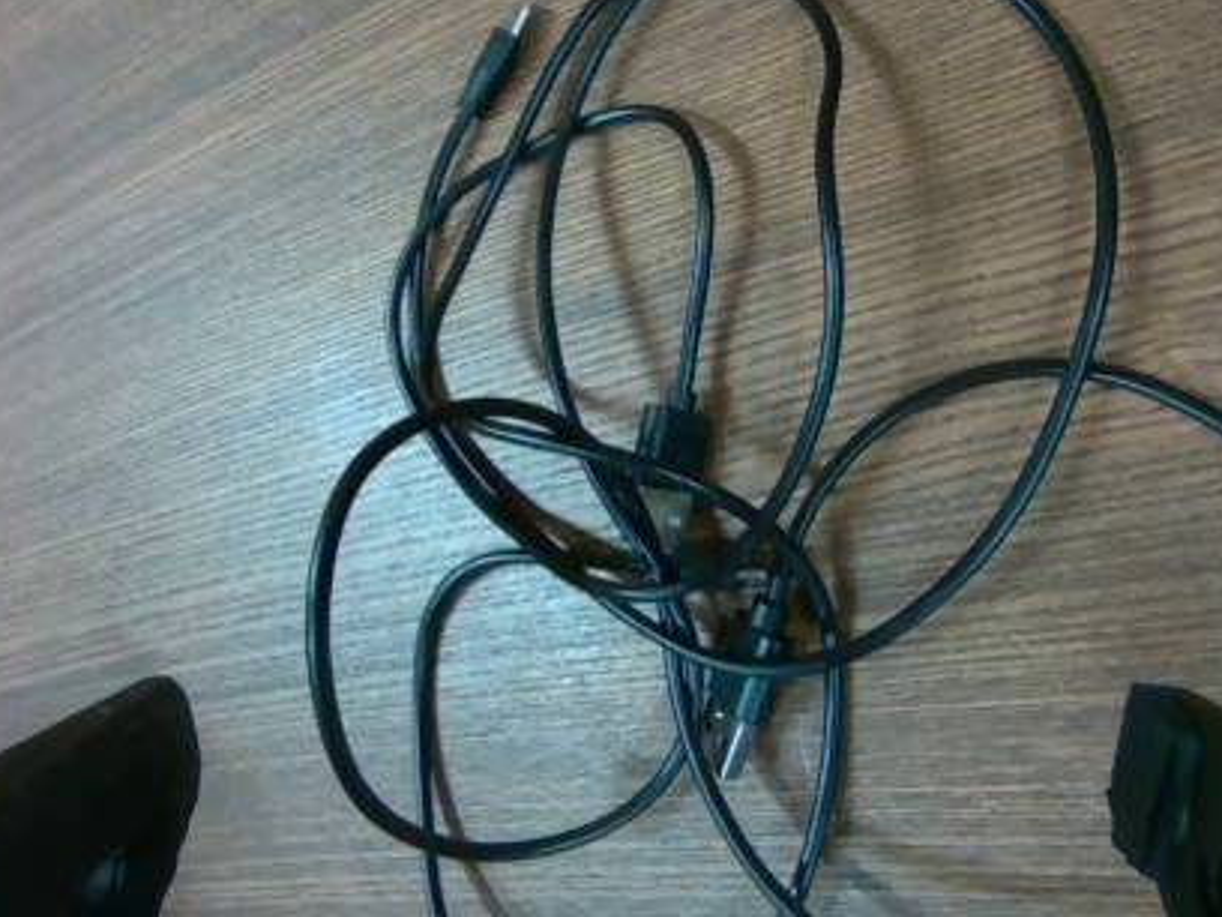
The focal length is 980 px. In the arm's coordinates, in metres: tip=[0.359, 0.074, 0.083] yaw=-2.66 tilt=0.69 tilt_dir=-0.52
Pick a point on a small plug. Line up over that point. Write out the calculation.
Small plug: pixel (495, 61)
Where the gripper would land: (871, 634)
Gap right in the picture ≈ -0.087 m
Gap up in the picture ≈ 0.125 m
Picture right, in the arm's axes = (cos(yaw), sin(yaw)) = (cos(-2.66), sin(-2.66)) = (-0.886, -0.463)
Picture up, in the arm's axes = (-sin(yaw), cos(yaw)) = (0.463, -0.886)
Move = gap right · picture right + gap up · picture up = -0.087 · (-0.886, -0.463) + 0.125 · (0.463, -0.886) = (0.135, -0.070) m
New position = tip + move = (0.359, 0.074) + (0.135, -0.070) = (0.494, 0.004) m
Distance to move = √(0.135² + (-0.070)²) = 0.152 m
Lined up before moving (within 0.02 m)? 0.152 ≥ 0.02, so no
